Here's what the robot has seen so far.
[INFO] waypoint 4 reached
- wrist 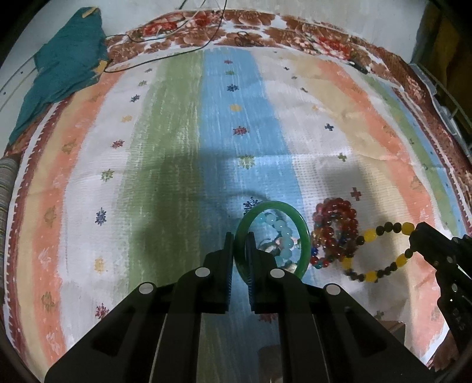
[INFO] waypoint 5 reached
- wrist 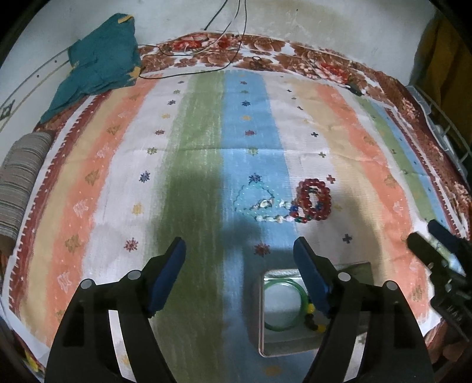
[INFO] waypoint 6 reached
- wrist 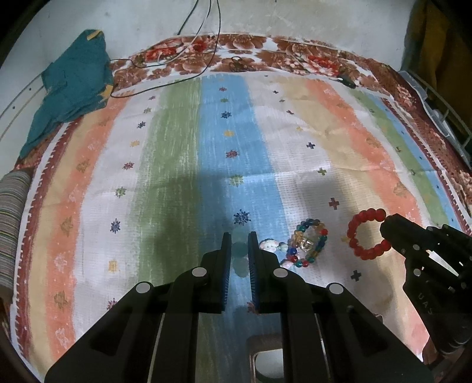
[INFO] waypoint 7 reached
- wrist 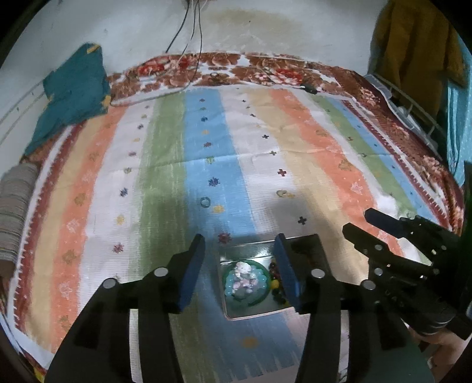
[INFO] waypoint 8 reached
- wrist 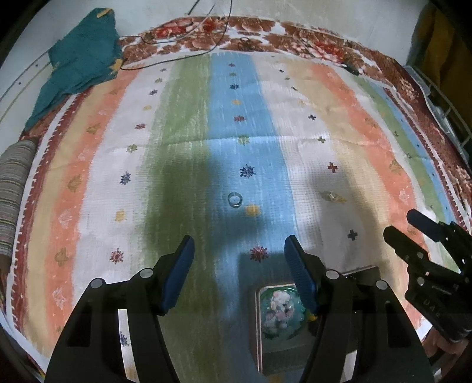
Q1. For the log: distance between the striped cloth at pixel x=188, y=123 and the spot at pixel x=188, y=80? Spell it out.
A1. sixteen centimetres

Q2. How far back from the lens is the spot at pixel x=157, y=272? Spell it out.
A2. eight centimetres

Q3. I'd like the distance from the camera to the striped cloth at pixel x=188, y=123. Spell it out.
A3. twenty-nine centimetres

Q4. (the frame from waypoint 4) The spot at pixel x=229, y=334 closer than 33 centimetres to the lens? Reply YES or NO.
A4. YES

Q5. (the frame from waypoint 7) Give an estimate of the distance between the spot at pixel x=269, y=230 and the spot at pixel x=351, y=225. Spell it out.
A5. sixteen centimetres

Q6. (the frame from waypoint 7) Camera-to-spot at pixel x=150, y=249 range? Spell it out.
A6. twenty-five centimetres

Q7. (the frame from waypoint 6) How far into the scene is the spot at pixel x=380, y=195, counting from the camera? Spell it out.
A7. twenty-five centimetres

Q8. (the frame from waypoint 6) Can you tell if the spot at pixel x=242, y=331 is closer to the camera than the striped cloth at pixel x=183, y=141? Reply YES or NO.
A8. YES

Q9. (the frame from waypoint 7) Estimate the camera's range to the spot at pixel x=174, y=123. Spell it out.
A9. forty-five centimetres

